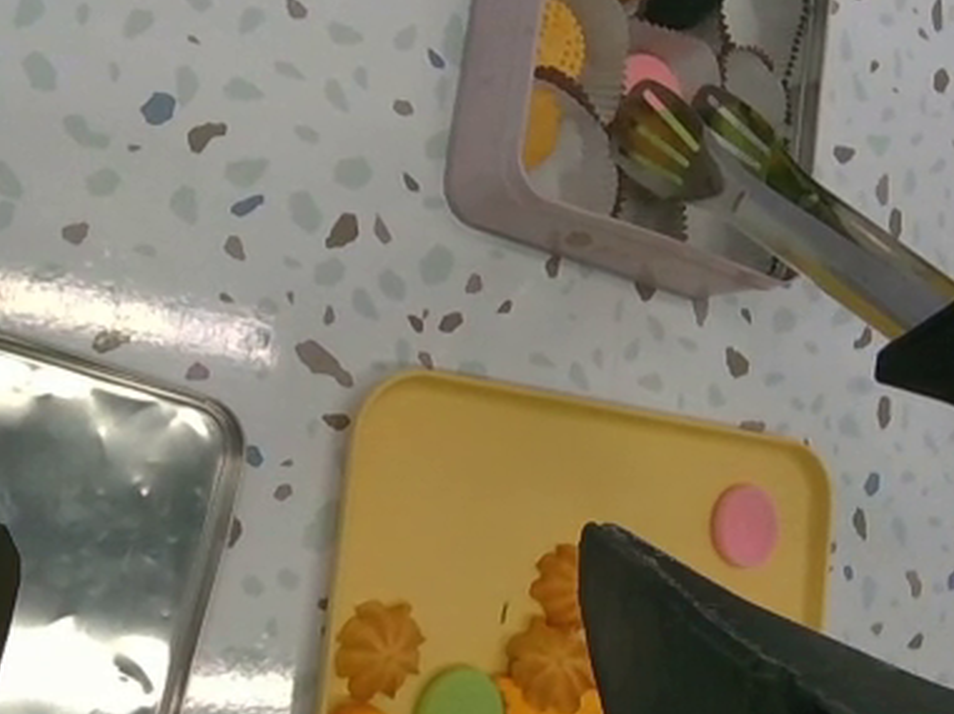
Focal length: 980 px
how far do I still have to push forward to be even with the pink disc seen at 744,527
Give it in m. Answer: Close to 0.211 m.
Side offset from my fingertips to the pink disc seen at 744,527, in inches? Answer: My estimate is 8.9 in to the right.
